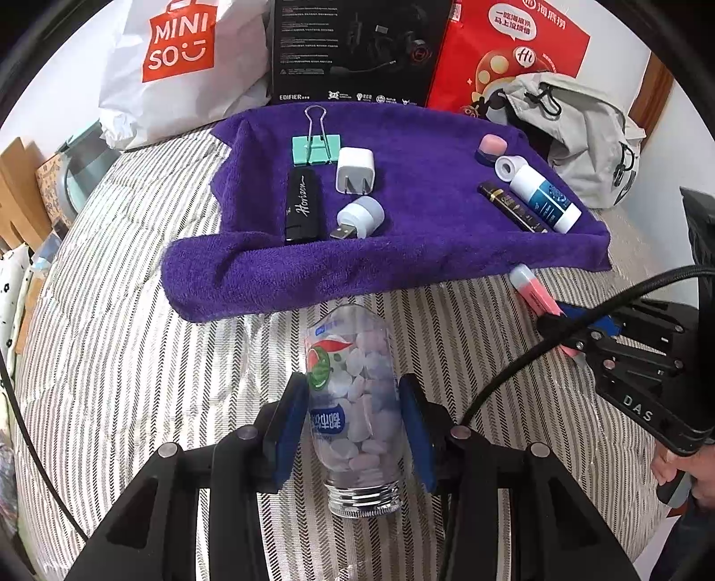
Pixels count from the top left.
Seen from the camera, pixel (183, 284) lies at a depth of 10.8cm.
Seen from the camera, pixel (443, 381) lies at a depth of 13.8cm.
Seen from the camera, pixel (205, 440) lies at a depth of 11.0cm.
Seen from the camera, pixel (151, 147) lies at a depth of 23.6cm.
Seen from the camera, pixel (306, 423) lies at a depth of 12.0cm.
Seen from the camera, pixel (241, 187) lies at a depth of 14.9cm.
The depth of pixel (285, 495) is 10.3cm.
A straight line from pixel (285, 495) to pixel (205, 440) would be 4.8cm long.
